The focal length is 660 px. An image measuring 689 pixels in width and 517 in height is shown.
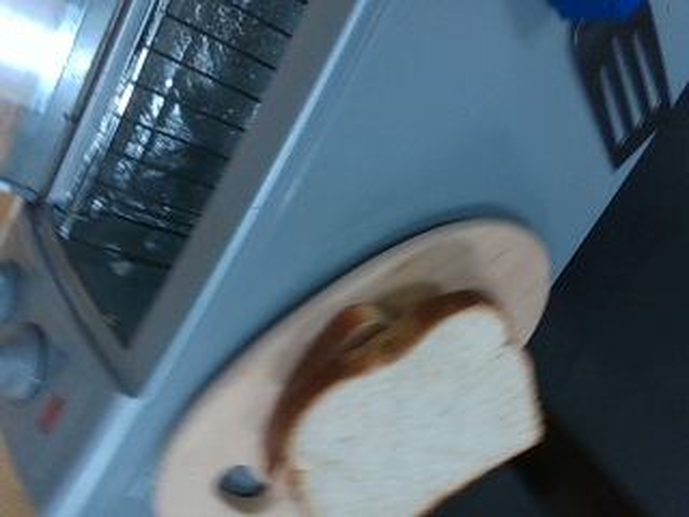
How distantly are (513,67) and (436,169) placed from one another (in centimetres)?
5.1

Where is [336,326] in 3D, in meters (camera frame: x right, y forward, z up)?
(-0.007, 0.266, -0.029)

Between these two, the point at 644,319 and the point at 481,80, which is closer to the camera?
the point at 481,80

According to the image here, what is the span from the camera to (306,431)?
0.24 meters

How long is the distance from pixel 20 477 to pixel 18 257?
0.391 ft

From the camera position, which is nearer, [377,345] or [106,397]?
[377,345]

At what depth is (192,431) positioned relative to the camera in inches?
10.75

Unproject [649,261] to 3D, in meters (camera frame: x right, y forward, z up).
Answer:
(0.214, 0.482, -0.004)

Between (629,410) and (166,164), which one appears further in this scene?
(629,410)

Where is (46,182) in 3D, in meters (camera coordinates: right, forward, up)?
(-0.177, 0.381, 0.042)

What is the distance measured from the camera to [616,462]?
46.5cm

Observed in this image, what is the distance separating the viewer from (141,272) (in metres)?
0.36

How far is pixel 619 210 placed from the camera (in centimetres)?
51.2

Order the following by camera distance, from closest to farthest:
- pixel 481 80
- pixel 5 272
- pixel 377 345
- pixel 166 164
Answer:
pixel 377 345, pixel 481 80, pixel 5 272, pixel 166 164

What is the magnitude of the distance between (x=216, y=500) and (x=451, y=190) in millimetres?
174

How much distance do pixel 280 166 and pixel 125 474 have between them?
14.9 centimetres

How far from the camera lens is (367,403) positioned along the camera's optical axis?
0.24m

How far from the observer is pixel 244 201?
0.825 ft

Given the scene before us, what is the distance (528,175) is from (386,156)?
0.08 m

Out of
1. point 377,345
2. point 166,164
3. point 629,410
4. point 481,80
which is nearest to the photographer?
point 377,345

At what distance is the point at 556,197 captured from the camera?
32.5cm

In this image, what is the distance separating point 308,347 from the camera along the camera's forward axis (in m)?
0.27

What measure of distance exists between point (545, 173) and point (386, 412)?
14.0 cm
